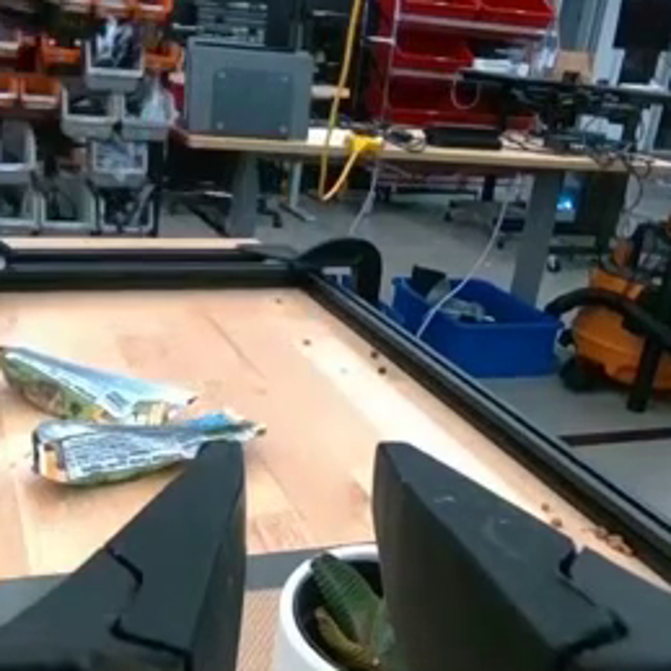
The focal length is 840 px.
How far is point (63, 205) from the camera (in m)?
2.45
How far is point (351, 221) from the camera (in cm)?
383.0
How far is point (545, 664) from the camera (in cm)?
6.1
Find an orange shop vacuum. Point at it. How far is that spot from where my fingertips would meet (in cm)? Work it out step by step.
Where the fingertips would meet: at (311, 474), depth ≈ 10.9 cm
Orange shop vacuum: at (654, 301), depth ≈ 262.9 cm
Forward = object depth - fingertip depth = 262.9 - 10.9 = 252.0 cm
Right of the fingertips ≈ 132.3 cm
Down from the fingertips ≈ -11.2 cm
Total distance = √(forward² + right² + down²) = √(252.0² + 132.3² + (-11.2)²) = 284.8 cm
